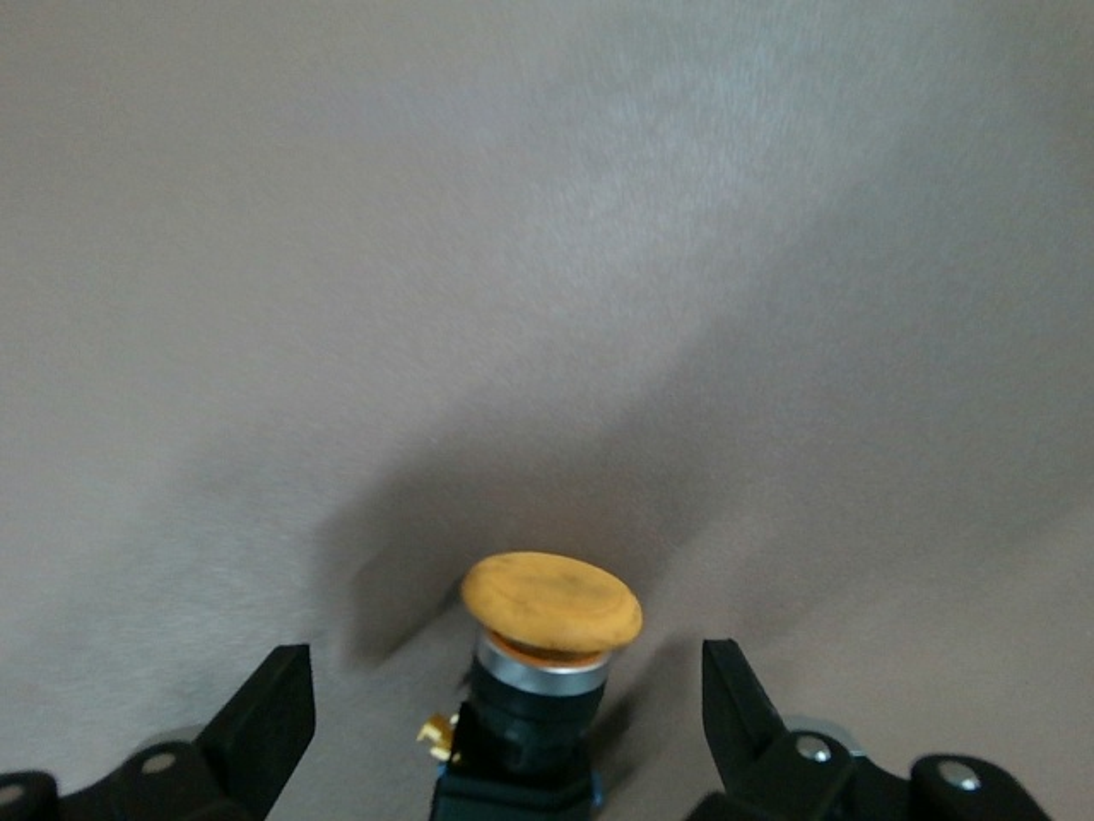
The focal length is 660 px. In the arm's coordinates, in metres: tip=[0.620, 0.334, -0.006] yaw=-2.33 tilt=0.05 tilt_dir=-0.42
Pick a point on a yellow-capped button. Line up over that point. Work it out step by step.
Yellow-capped button: at (547, 642)
Spot straight below the gripper: (507, 654)
Gap right in the image: about 0.011 m
Gap up in the image: about 0.017 m
Image right, in the arm's axes = (cos(yaw), sin(yaw)) = (cos(-2.33), sin(-2.33)) = (-0.688, -0.725)
Image up, in the arm's axes = (-sin(yaw), cos(yaw)) = (0.725, -0.688)
Move = gap right * image right + gap up * image up = 0.011 * (-0.688, -0.725) + 0.017 * (0.725, -0.688) = (0.005, -0.020) m
New position = tip + move = (0.620, 0.334) + (0.005, -0.020) = (0.625, 0.314) m
Length of the move = sqrt(0.005^2 + (-0.020)^2) = 0.021 m
Lined up before the move (within 0.02 m)? 0.021 >= 0.02, so no
